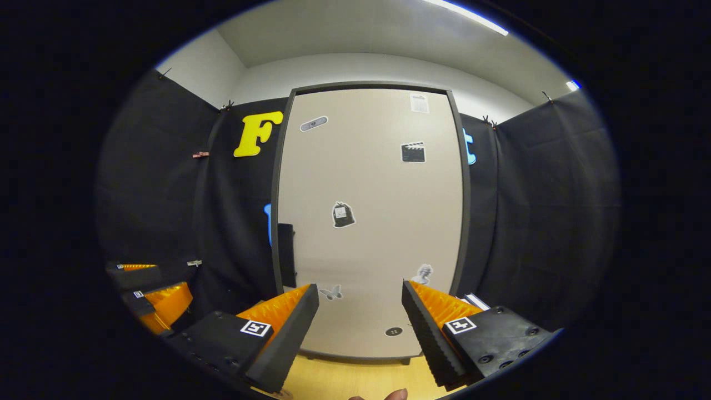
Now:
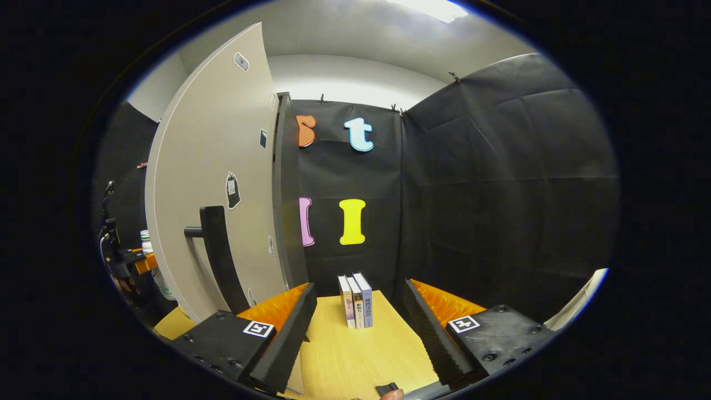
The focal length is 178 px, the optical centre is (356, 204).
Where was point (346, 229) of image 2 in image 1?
hidden
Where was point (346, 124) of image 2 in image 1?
hidden
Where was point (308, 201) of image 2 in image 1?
hidden
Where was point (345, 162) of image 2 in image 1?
hidden
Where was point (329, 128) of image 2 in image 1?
hidden
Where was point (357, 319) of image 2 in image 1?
hidden
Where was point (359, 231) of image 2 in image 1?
hidden
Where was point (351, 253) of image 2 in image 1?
hidden
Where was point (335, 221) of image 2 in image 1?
hidden
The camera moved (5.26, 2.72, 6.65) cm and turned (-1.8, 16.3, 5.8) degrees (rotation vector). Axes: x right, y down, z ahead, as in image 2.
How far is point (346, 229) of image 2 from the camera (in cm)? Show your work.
Same point in image 1: hidden, so can't triangulate
Depth by eye ≈ 113.0 cm
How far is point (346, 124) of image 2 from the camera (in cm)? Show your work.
Same point in image 1: hidden, so can't triangulate
Depth by eye ≈ 111.9 cm
